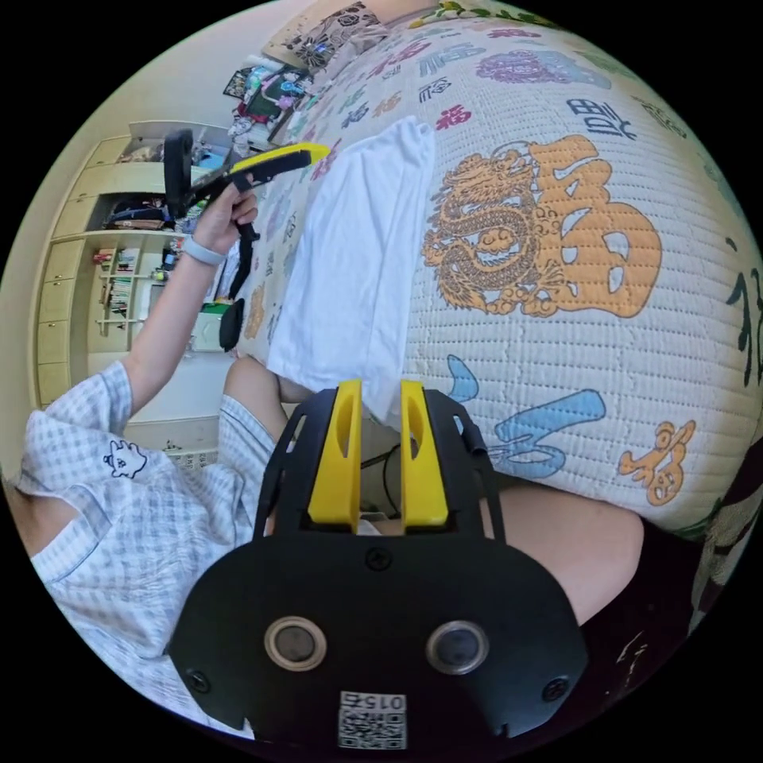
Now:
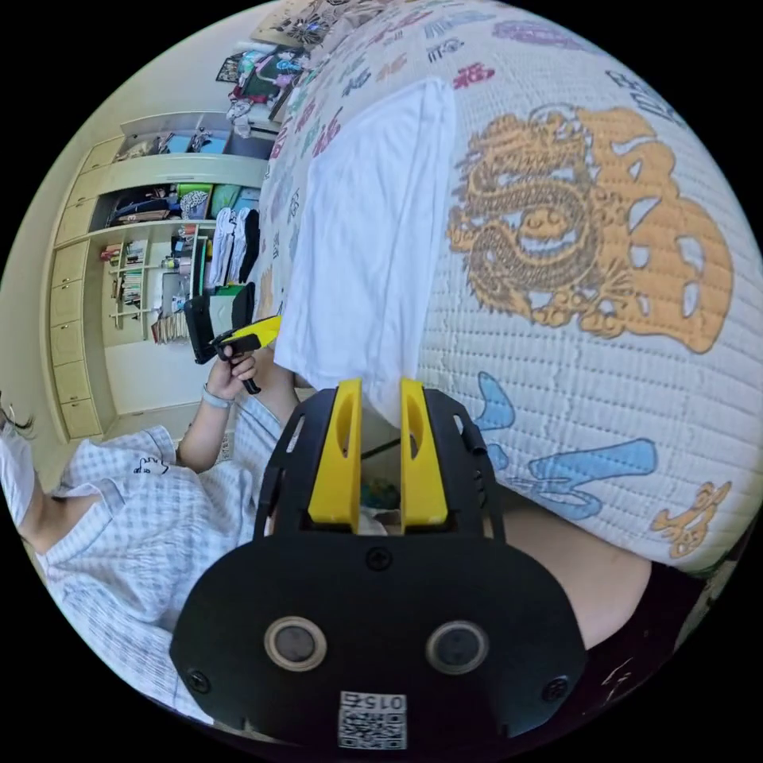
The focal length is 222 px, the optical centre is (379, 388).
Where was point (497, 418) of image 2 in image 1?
[464, 391]
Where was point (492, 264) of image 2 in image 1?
[456, 273]
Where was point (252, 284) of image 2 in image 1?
[242, 300]
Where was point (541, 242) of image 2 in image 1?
[493, 254]
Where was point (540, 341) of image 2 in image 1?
[493, 325]
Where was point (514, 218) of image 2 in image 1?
[473, 237]
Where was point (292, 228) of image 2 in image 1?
[288, 247]
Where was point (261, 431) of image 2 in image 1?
[249, 437]
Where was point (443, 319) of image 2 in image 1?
[419, 318]
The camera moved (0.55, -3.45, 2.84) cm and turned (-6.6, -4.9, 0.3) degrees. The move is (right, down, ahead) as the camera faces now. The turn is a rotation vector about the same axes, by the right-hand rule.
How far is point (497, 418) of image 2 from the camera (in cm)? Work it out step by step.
Same point in image 1: (464, 391)
Lens distortion: too large to triangulate
Depth ≈ 12.4 cm
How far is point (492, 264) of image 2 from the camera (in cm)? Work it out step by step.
Same point in image 1: (456, 273)
Lens distortion: too large to triangulate
Depth ≈ 11.3 cm
